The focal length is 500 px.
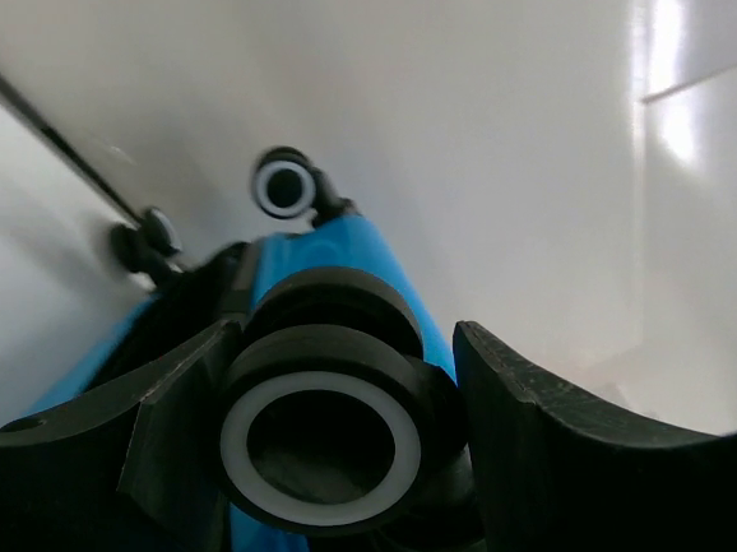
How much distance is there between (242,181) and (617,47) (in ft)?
1.355

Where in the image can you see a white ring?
(324, 443)

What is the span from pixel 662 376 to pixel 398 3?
0.913 meters

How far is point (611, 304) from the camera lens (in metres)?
0.801

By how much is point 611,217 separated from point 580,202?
64 mm

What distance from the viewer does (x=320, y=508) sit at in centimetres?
12.1

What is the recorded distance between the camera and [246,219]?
0.581 metres

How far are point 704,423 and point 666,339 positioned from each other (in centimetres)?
44.9

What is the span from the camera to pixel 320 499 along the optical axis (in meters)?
0.121

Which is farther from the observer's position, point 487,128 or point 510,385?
point 487,128

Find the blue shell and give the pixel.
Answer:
(375, 250)

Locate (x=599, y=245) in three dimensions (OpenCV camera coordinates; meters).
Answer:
(0.327, -0.043, 0.702)

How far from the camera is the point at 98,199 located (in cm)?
48.4

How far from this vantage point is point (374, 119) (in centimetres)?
51.5

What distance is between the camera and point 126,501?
76 mm

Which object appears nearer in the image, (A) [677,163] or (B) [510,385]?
(B) [510,385]

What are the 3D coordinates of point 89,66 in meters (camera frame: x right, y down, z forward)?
(-0.249, -0.187, 0.441)

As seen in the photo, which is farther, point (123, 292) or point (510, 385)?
point (123, 292)

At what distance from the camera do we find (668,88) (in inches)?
21.47
